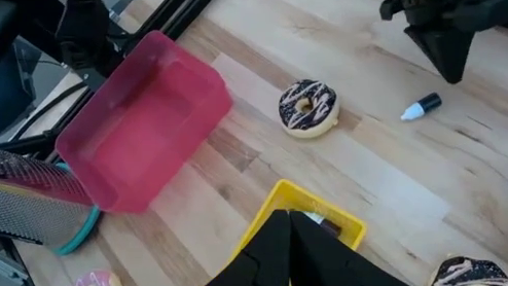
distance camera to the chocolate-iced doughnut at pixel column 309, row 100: 44.8 cm.
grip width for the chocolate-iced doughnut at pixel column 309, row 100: 8.0 cm.
